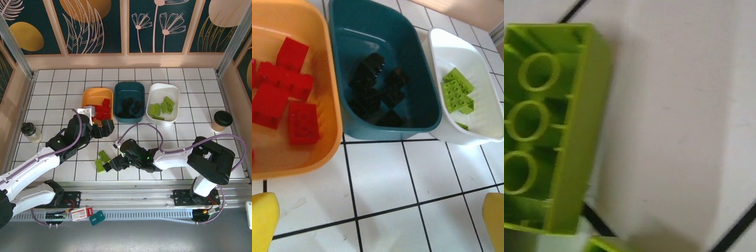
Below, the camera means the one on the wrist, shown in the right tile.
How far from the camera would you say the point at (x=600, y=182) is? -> 0.125 meters
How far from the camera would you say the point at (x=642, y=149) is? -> 0.124 meters
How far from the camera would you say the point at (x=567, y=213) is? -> 0.111 meters
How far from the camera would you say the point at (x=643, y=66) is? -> 0.133 meters
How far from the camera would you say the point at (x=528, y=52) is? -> 0.131 meters
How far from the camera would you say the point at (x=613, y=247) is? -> 0.099 meters
